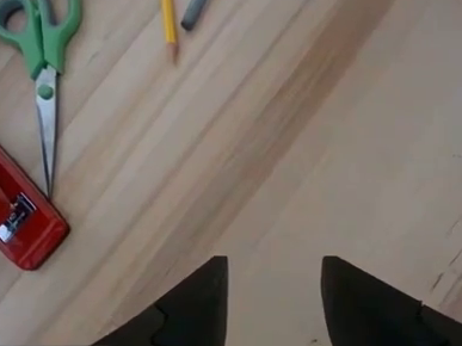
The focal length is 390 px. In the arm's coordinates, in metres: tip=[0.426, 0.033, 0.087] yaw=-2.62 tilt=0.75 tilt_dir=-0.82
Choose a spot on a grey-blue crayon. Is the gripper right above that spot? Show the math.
Grey-blue crayon: pixel (190, 16)
Where the gripper would land: (304, 315)
Offset right in the picture ≈ -0.066 m
Offset up in the picture ≈ 0.200 m
Picture right, in the arm's axes = (cos(yaw), sin(yaw)) = (cos(-2.62), sin(-2.62)) = (-0.867, -0.498)
Picture up, in the arm's axes = (-sin(yaw), cos(yaw)) = (0.498, -0.867)
Move = offset right × picture right + offset up × picture up = -0.066 × (-0.867, -0.498) + 0.200 × (0.498, -0.867) = (0.157, -0.141) m
Target = tip + move = (0.426, 0.033) + (0.157, -0.141) = (0.583, -0.108) m
Distance to move = √(0.157² + (-0.141)²) = 0.211 m
Lined up (within 0.02 m)? 0.211 ≥ 0.02, so no
